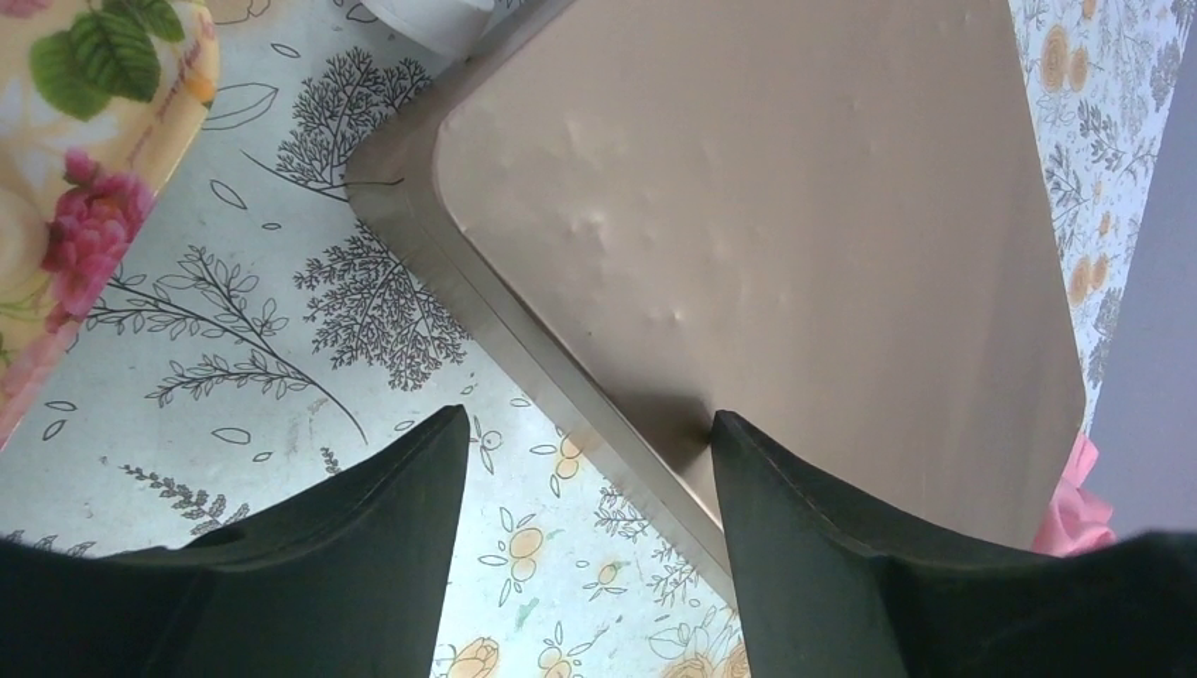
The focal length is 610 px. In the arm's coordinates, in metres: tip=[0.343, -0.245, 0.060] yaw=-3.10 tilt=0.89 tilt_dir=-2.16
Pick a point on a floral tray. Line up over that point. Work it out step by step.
Floral tray: pixel (110, 62)
Going straight down, the gripper lands at: (593, 422)
Error right in the picture ≈ -0.087 m
Error up in the picture ≈ 0.080 m
Picture right, in the arm's axes = (cos(yaw), sin(yaw)) = (cos(-3.10), sin(-3.10)) = (-0.999, -0.042)
Picture up, in the arm's axes = (-sin(yaw), cos(yaw)) = (0.042, -0.999)
Move = error right * picture right + error up * picture up = -0.087 * (-0.999, -0.042) + 0.080 * (0.042, -0.999) = (0.090, -0.076) m
Goal = tip + move = (0.343, -0.245) + (0.090, -0.076) = (0.433, -0.321) m
Distance to move = sqrt(0.090^2 + (-0.076)^2) = 0.118 m
Lined up before moving (within 0.02 m)? 0.118 >= 0.02, so no
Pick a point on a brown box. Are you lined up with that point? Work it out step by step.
Brown box: pixel (709, 197)
Going straight down, the gripper lands at: (593, 422)
Error right in the picture ≈ 0.019 m
Error up in the picture ≈ 0.053 m
Picture right, in the arm's axes = (cos(yaw), sin(yaw)) = (cos(-3.10), sin(-3.10)) = (-0.999, -0.042)
Picture up, in the arm's axes = (-sin(yaw), cos(yaw)) = (0.042, -0.999)
Move = error right * picture right + error up * picture up = 0.019 * (-0.999, -0.042) + 0.053 * (0.042, -0.999) = (-0.017, -0.054) m
Goal = tip + move = (0.343, -0.245) + (-0.017, -0.054) = (0.326, -0.299) m
Distance to move = sqrt((-0.017)^2 + (-0.054)^2) = 0.057 m
Lined up (within 0.02 m)? 0.057 >= 0.02, so no
